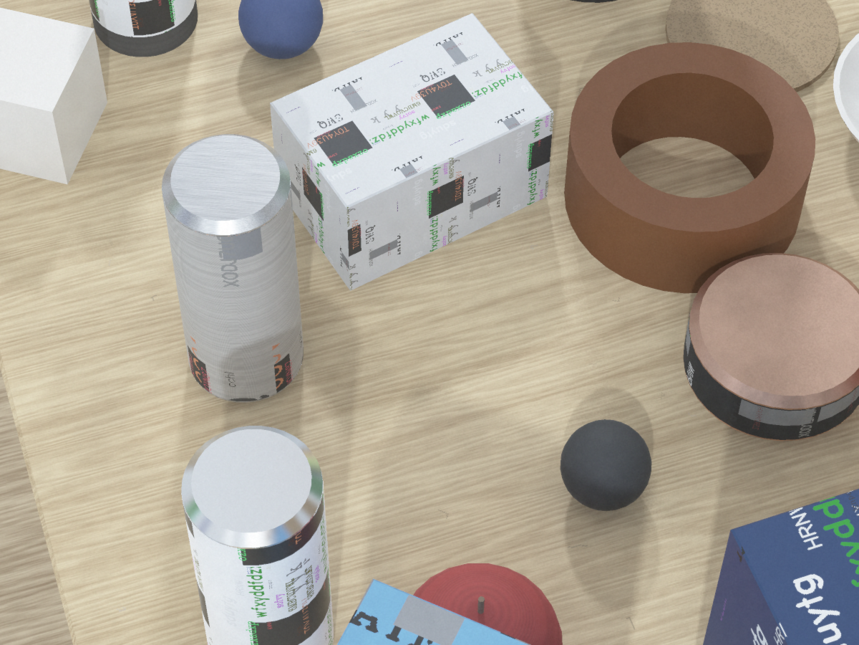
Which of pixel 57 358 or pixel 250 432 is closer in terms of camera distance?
pixel 250 432

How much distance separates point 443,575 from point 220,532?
0.12m

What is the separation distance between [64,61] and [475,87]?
0.646 feet

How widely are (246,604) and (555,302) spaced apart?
25.5 centimetres

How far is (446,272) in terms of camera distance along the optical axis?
3.384ft

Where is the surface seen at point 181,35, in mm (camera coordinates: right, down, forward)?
(-127, -146, 1108)

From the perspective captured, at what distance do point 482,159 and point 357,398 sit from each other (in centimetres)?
12.4

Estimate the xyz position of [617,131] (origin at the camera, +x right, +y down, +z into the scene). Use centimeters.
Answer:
(9.1, -9.2, 104.7)

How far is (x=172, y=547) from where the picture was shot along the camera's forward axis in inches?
37.26

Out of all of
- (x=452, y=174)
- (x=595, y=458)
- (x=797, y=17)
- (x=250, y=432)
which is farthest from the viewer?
(x=797, y=17)

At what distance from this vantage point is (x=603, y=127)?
1020mm

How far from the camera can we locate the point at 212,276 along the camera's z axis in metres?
0.91

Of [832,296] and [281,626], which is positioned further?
[832,296]

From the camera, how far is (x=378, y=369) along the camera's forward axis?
1.00 metres

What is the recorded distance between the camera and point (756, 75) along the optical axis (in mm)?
1039

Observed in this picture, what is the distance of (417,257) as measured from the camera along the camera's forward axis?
1034mm

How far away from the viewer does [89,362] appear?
3.285 feet
